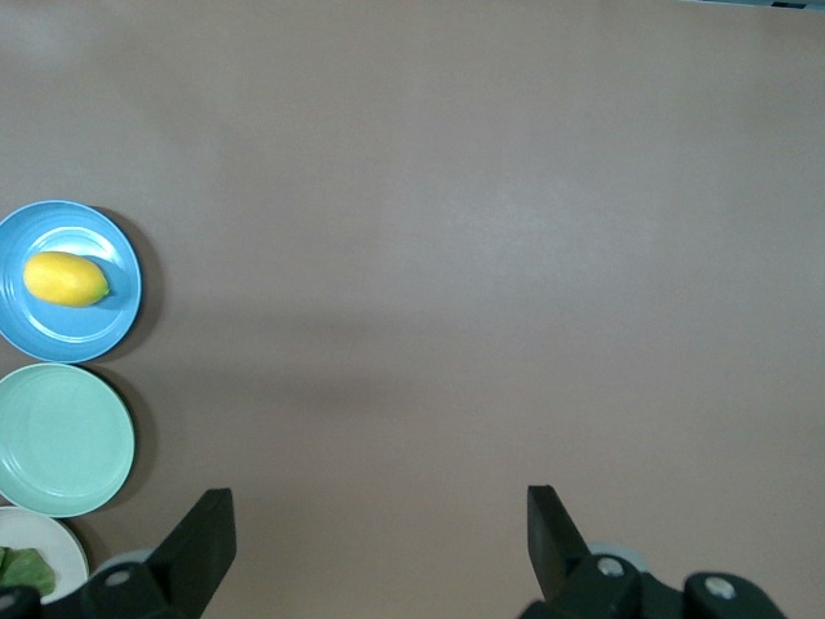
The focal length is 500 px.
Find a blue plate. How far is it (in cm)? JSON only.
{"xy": [92, 333], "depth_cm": 61.8}
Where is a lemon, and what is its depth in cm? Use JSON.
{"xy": [65, 279], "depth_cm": 56.3}
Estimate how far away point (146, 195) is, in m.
0.609
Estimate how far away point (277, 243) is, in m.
0.609
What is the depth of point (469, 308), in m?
0.608
